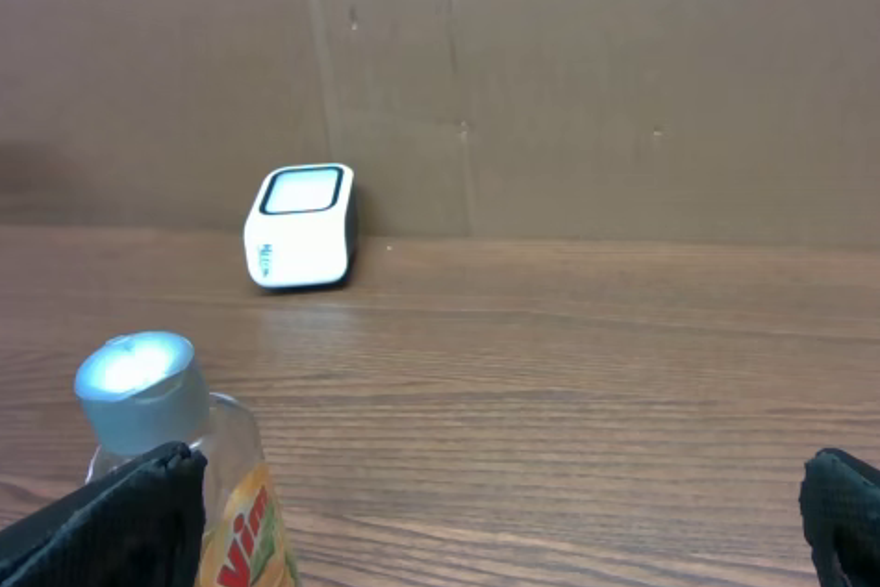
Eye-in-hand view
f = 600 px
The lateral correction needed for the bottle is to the left.
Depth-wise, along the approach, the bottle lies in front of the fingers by 63 mm.
